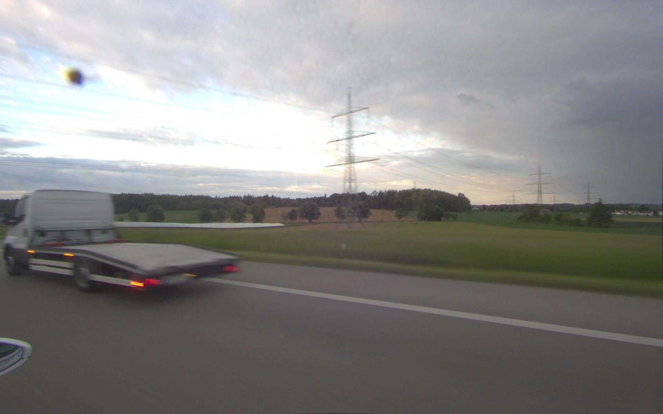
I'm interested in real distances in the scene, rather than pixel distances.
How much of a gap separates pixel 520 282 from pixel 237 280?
606 cm

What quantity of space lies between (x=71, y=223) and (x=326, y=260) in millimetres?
6669

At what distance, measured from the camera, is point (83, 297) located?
6322mm

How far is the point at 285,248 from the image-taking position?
1380 centimetres

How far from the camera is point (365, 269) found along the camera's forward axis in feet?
31.5

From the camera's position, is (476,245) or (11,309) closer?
(11,309)

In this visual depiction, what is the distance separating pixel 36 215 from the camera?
8.27 metres

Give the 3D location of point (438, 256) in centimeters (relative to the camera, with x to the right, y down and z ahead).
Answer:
(332, 129, 1056)

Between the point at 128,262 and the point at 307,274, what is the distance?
431 centimetres

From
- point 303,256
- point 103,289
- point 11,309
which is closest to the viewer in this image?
point 11,309

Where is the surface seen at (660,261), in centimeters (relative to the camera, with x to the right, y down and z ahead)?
(769, 108, 794)

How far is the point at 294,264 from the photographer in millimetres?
10752

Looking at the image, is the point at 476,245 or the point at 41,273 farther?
the point at 476,245

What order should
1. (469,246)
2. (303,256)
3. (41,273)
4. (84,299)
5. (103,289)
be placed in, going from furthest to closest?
(303,256), (469,246), (41,273), (103,289), (84,299)

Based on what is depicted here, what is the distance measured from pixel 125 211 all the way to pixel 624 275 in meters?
12.6

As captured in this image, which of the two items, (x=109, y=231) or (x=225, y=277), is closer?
(x=225, y=277)

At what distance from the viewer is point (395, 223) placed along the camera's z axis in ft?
61.2

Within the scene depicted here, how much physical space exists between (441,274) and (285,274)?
3993 millimetres

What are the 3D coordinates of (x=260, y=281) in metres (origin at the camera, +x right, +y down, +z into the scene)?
(-1.65, 1.52, 7.88)

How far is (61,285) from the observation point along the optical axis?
24.4 ft

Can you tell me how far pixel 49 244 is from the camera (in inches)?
303

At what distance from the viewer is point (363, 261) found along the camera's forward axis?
1162 cm

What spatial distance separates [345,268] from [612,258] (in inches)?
273
